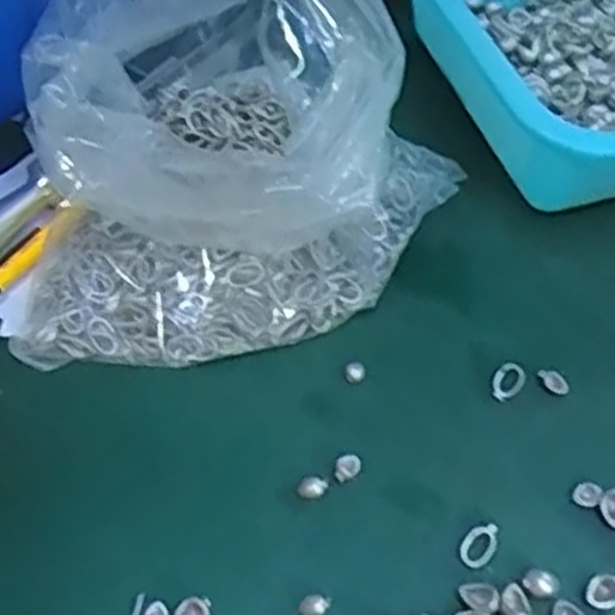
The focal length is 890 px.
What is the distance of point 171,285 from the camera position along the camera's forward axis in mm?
348

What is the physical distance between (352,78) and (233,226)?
0.07 metres

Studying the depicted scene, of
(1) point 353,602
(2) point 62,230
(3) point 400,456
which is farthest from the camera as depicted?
(2) point 62,230

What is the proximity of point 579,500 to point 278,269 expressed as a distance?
14.0 cm

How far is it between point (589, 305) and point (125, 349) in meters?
0.19

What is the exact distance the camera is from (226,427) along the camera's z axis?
338mm

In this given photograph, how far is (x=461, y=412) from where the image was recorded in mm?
346

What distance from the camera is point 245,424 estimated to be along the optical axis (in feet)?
1.11

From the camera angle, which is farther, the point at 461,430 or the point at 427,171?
the point at 427,171

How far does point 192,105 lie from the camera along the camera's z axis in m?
0.37

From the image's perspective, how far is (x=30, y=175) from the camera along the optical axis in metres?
0.38

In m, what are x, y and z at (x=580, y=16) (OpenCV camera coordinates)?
(0.140, -0.150, 0.461)

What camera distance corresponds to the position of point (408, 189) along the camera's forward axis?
38.8 centimetres

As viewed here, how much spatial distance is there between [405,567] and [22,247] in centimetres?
20.0

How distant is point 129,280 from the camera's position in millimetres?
347

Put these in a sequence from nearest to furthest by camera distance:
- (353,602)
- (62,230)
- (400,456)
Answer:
(353,602), (400,456), (62,230)

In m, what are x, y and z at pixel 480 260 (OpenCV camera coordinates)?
(0.074, -0.020, 0.387)

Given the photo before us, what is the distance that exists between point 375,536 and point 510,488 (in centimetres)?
5.4

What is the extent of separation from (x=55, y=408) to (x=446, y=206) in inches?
7.47

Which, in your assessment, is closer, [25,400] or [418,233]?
[25,400]

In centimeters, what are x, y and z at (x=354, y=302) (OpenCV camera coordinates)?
(1.9, -0.2, 36.1)

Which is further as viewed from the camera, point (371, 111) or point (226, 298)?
point (226, 298)

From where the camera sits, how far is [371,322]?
361 mm
